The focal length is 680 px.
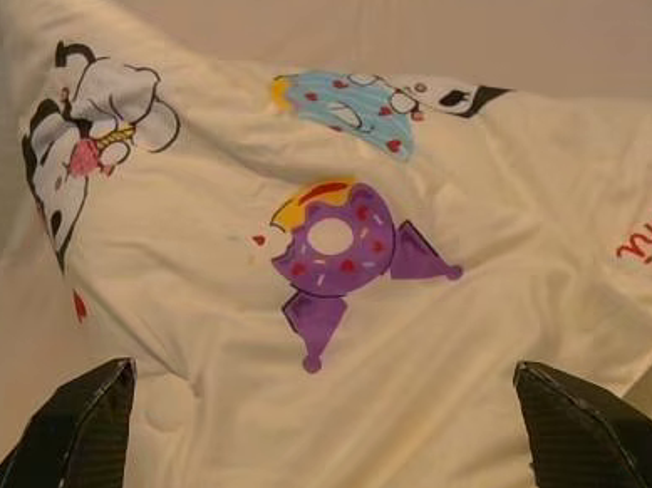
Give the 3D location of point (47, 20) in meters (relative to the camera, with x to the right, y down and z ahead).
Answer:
(-0.221, -0.177, 0.544)

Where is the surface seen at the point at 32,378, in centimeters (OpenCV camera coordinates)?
(-22.6, 10.3, 50.8)

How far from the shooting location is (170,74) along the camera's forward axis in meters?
0.486

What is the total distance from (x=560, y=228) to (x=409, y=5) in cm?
42.0

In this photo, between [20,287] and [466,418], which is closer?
[466,418]

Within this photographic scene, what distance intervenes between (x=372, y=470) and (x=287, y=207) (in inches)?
7.31

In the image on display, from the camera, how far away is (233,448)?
14.80 inches

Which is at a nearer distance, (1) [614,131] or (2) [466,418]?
(2) [466,418]

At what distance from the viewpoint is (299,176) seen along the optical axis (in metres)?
0.467

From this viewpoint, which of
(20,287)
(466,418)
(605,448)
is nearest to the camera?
(605,448)

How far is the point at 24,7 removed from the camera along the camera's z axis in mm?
571

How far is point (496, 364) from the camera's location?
0.384m

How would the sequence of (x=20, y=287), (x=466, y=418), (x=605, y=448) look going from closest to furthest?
(x=605, y=448), (x=466, y=418), (x=20, y=287)

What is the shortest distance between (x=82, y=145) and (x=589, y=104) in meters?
0.405

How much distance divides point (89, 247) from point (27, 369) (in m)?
0.135

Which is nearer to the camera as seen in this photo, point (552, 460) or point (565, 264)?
point (552, 460)

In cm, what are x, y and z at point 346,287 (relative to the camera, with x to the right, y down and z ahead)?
(1.2, 2.8, 43.7)

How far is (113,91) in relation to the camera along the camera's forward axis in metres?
0.489

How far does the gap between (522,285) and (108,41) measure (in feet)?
1.120

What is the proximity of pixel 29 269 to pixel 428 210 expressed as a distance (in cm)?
34.2

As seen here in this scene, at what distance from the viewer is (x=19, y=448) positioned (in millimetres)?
79

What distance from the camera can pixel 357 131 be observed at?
0.567 metres

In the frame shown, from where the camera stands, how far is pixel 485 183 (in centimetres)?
55.0
